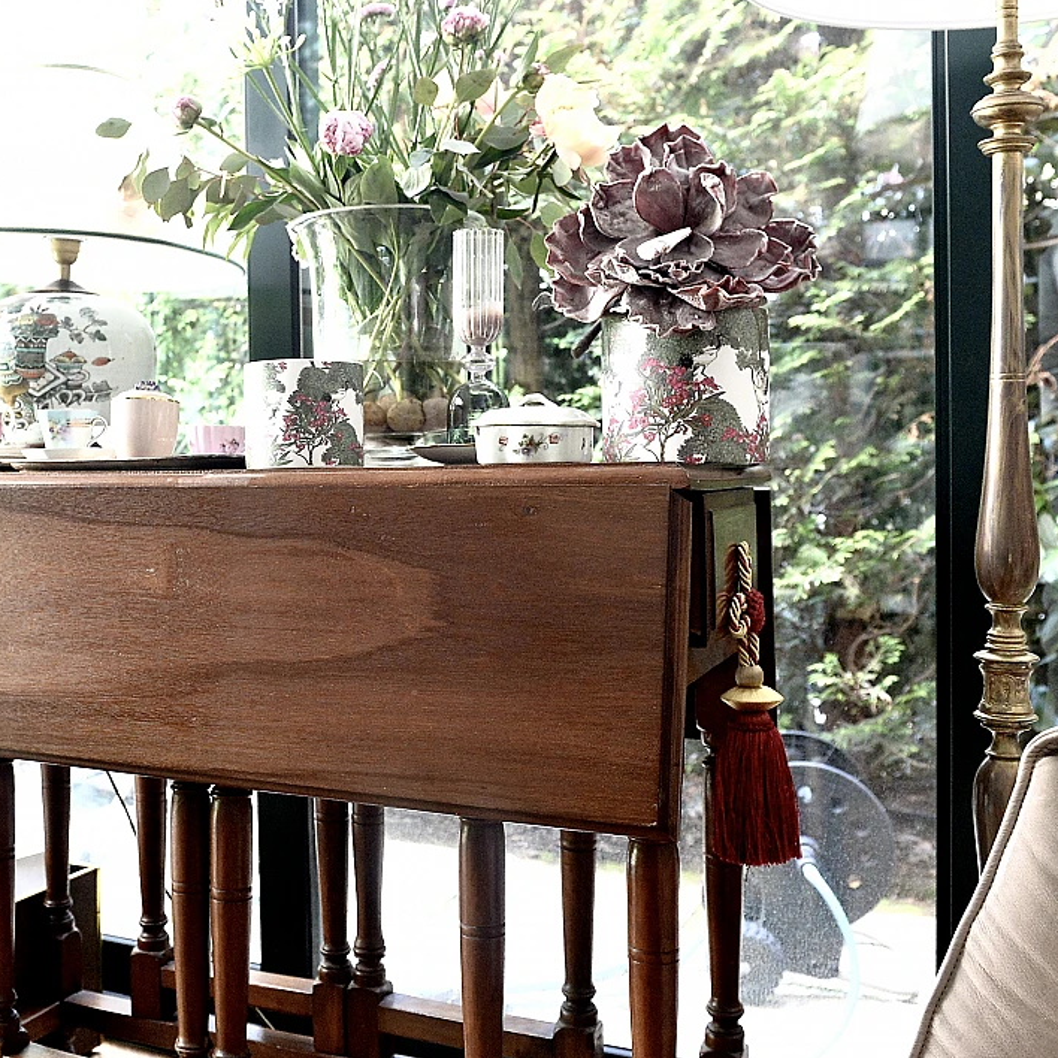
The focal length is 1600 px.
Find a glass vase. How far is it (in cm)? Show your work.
Pixel: (383, 314)
Opposite edges: (354, 206), (410, 459)
Apparent span = sqrt((410 - 354)**2 + (459 - 206)**2) = 259 px
Physical span ~ 27.6 cm
Distance from the camera = focal length * physical span / apparent span = 1600 * 27.6 / 259 = 170.5 cm
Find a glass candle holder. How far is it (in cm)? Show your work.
Pixel: (477, 323)
Opposite edges: (468, 440), (483, 227)
Apparent span = sqrt((483 - 468)**2 + (440 - 227)**2) = 214 px
Physical span ~ 22.1 cm
Distance from the camera = focal length * physical span / apparent span = 1600 * 22.1 / 214 = 165.2 cm
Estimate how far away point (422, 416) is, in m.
1.690
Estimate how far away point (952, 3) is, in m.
1.609
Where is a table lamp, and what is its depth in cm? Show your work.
Pixel: (53, 236)
Opposite edges: (21, 69), (106, 417)
Apparent span = sqrt((106 - 21)**2 + (417 - 69)**2) = 358 px
Physical span ~ 42.3 cm
Distance from the camera = focal length * physical span / apparent span = 1600 * 42.3 / 358 = 189.1 cm
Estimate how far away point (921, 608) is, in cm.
186.3
